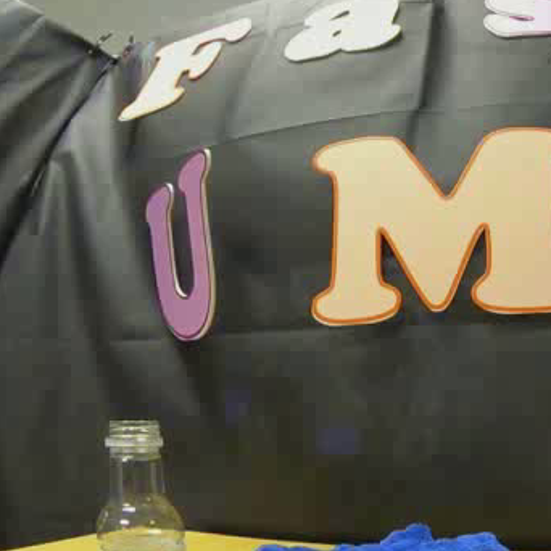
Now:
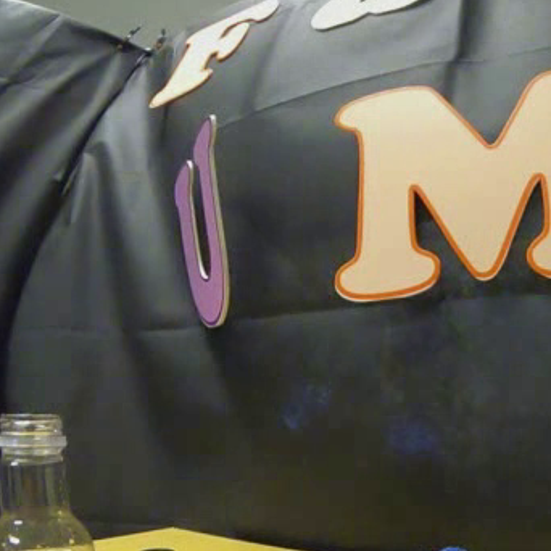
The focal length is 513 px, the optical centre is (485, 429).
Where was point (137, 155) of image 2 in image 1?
[104, 167]
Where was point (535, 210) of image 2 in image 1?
[480, 254]
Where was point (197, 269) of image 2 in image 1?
[171, 286]
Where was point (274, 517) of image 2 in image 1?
[238, 513]
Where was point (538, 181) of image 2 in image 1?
[483, 230]
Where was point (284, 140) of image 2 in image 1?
[260, 173]
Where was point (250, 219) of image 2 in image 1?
[230, 245]
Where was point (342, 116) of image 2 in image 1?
[319, 159]
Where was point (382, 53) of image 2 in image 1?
[352, 94]
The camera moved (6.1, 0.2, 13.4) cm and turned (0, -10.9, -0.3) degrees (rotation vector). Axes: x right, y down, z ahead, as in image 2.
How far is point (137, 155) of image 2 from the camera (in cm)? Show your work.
Match in image 1: (104, 167)
Lens distortion: too large to triangulate
Depth by eye ≈ 69.9 cm
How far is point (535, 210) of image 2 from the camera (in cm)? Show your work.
Match in image 1: (480, 254)
Lens distortion: too large to triangulate
Depth by eye ≈ 49.8 cm
